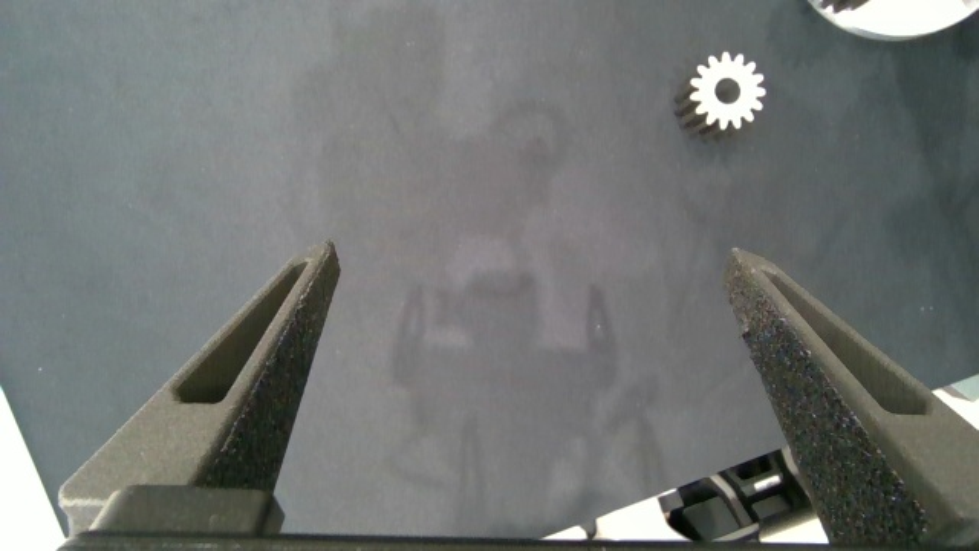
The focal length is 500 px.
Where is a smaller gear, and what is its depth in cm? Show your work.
Position in the image: (719, 100)
Endpoints: (695, 78), (752, 119)
Size in the image = sqrt((752 - 695)^2 + (119 - 78)^2) = 70 px
Physical size: about 4.0 cm
Depth = focal length * physical size / size in the image = 500 * 4.0 / 70 = 28.6 cm
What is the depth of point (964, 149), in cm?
30.6
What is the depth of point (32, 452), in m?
0.30
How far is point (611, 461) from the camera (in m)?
0.31
